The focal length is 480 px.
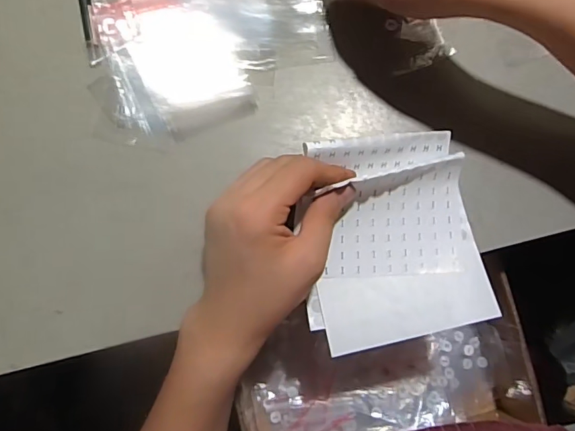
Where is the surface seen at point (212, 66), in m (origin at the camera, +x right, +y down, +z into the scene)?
(-0.057, -0.116, 0.376)

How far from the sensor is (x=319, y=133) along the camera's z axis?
37.9 centimetres

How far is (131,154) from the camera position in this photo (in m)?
0.371

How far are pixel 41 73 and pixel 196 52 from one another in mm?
117

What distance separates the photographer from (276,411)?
1.521ft

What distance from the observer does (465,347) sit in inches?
18.71

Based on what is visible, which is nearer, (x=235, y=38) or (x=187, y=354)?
(x=187, y=354)

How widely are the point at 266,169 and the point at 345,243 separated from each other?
3.86 inches

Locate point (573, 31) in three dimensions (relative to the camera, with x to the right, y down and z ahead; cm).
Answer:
(17.4, -11.2, 27.5)

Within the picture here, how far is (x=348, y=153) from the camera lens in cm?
33.1

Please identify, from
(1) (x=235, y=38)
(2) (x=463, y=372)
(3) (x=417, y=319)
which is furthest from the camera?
(2) (x=463, y=372)

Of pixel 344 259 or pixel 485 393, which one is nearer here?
pixel 344 259

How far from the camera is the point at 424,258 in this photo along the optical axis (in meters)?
0.358

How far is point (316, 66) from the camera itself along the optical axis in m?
0.379

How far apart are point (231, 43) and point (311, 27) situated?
0.064 m

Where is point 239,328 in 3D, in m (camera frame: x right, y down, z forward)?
(-0.028, 0.069, 0.304)

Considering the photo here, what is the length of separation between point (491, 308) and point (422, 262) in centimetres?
5.8

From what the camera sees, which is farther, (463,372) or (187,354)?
(463,372)

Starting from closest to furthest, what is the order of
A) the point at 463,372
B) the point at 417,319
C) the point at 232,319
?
the point at 232,319 < the point at 417,319 < the point at 463,372

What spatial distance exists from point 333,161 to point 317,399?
0.247 metres

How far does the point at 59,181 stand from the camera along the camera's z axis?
0.365 metres

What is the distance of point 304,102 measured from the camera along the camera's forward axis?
379 millimetres

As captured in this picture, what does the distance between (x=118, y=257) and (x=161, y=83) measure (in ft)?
0.439
